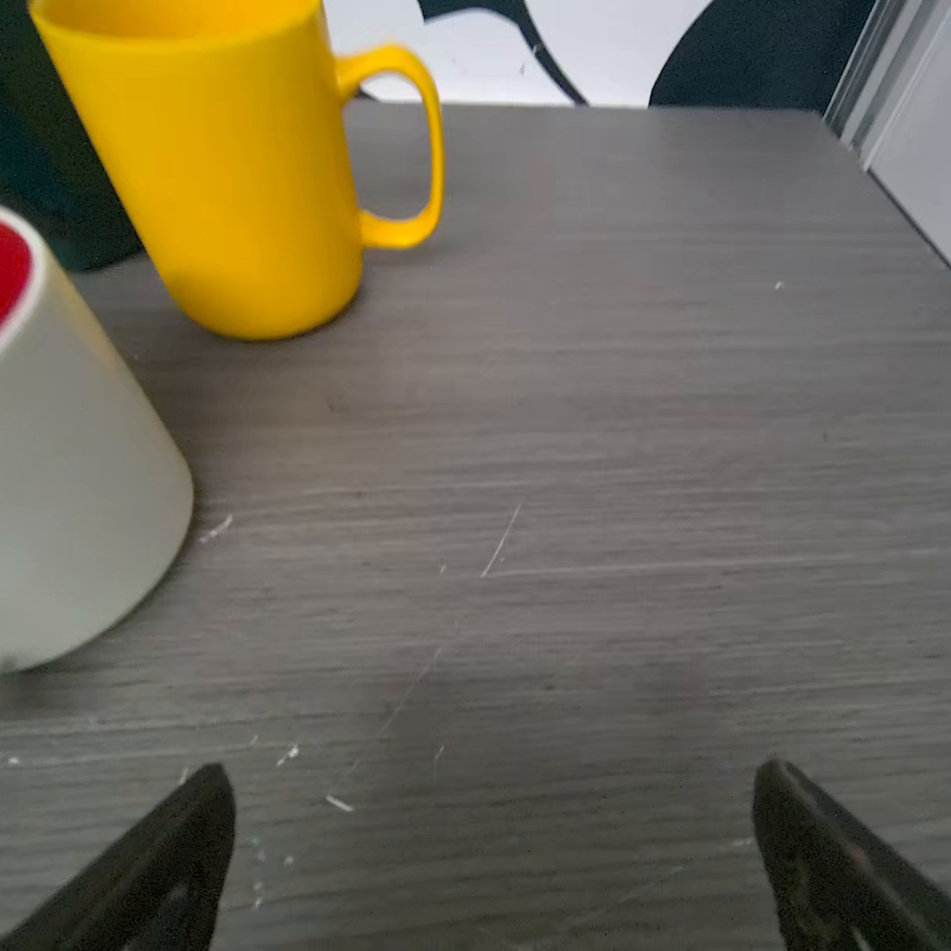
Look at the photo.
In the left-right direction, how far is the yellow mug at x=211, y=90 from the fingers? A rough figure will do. 0.08 m to the left, roughly.
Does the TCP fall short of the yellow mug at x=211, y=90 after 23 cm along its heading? no
